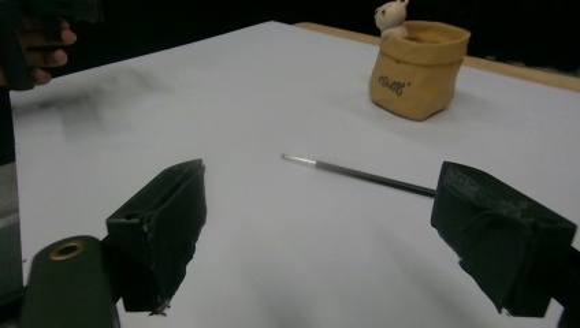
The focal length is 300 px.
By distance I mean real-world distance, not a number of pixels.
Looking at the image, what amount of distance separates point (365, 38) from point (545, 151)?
1.411 feet

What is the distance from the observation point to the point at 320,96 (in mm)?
361

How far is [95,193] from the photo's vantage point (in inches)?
9.94

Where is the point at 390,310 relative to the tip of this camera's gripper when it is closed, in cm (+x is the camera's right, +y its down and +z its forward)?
(4.5, 7.2, 4.4)

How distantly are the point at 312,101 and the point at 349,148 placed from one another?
0.336 ft

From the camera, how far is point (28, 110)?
0.399 m

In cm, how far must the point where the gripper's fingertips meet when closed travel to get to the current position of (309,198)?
11.7

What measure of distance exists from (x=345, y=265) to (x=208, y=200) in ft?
0.383

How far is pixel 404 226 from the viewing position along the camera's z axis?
0.199 meters

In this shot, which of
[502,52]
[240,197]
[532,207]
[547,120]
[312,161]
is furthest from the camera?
[502,52]

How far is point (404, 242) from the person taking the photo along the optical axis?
189 millimetres

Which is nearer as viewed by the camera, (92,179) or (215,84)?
(92,179)

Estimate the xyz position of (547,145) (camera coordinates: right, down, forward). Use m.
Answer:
(0.221, -0.016, 0.253)

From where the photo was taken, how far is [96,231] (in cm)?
21.7

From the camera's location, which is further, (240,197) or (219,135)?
(219,135)

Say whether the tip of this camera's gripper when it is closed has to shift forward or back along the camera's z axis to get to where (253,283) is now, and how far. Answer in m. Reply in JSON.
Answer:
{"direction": "forward", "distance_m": 0.064}

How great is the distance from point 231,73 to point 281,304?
36.3 cm

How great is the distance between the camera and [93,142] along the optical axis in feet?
1.043

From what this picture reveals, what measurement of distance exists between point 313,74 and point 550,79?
31.7 centimetres

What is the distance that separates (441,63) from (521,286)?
0.807 feet

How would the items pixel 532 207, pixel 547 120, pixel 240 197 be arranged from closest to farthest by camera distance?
pixel 532 207, pixel 240 197, pixel 547 120

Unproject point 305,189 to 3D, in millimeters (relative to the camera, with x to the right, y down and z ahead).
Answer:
(13, 20, 236)

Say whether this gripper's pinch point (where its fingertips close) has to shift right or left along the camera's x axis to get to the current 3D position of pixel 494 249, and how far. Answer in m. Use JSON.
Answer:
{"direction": "right", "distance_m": 0.040}

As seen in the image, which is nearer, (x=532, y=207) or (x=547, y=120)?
(x=532, y=207)

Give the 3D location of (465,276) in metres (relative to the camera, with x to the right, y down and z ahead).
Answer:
(0.100, 0.064, 0.168)

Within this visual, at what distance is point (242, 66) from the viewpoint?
0.463 metres

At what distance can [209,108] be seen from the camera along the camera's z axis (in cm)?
35.8
